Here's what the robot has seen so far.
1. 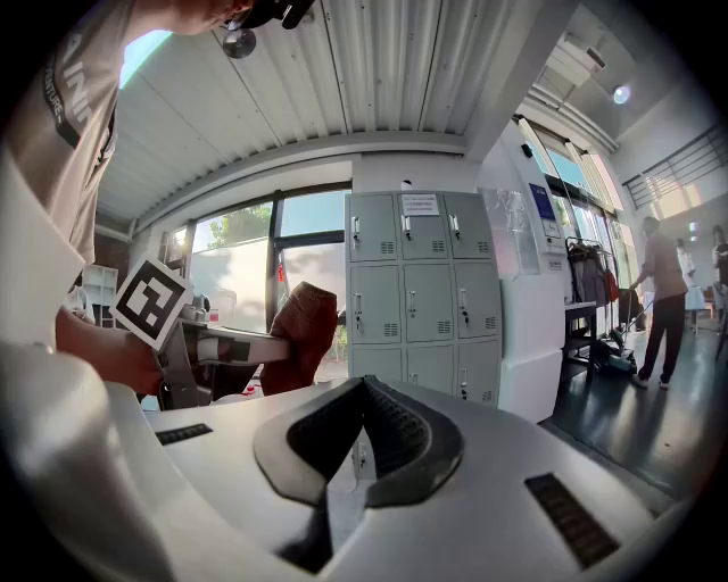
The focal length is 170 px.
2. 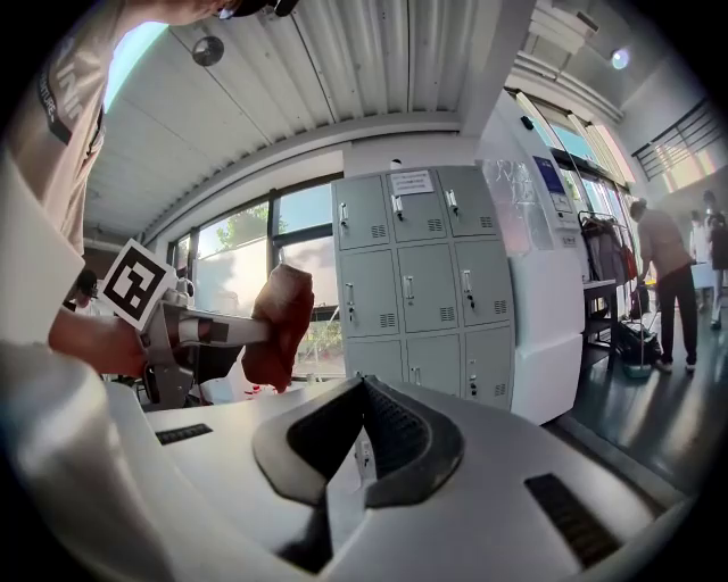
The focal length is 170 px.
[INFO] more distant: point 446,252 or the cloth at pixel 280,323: point 446,252
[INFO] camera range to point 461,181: 78.9 centimeters
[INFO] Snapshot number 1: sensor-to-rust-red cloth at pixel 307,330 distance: 18.0 centimeters
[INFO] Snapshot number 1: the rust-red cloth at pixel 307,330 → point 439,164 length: 199.3 centimeters
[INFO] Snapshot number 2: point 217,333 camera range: 14.0 centimeters
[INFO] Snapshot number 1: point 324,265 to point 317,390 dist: 175.2 centimeters
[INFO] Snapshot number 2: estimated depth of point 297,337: 18.7 centimeters
